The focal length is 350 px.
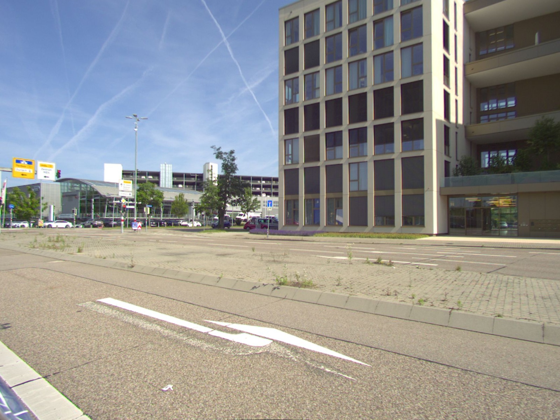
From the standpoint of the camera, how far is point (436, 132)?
33.5 meters

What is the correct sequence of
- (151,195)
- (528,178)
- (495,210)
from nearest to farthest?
(528,178), (495,210), (151,195)

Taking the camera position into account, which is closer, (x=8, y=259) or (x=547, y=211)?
(x=8, y=259)

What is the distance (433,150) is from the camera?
32742mm

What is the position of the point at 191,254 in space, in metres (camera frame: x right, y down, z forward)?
(-3.12, 1.54, 12.21)

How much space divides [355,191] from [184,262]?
95.9 ft

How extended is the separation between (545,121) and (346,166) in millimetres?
17495

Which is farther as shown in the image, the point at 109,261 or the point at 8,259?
the point at 8,259

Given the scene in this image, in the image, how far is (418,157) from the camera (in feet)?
109

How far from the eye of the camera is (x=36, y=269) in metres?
10.0

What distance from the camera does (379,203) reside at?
35191mm

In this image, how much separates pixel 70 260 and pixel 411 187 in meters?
29.6

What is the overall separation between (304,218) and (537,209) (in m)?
21.7

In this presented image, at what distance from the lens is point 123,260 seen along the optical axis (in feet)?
33.8

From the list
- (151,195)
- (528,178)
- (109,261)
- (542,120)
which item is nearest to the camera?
(109,261)

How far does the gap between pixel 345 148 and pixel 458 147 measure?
12.7 m

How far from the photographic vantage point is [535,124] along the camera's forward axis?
36493mm

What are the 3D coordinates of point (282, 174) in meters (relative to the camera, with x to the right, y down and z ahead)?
(0.34, -4.06, 41.52)

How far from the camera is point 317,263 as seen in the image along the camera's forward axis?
9827mm

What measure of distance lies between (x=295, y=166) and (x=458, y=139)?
59.7 ft

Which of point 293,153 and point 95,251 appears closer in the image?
point 95,251

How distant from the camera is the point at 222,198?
50.7 m

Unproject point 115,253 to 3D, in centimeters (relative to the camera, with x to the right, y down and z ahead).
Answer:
(-601, 156, 1261)
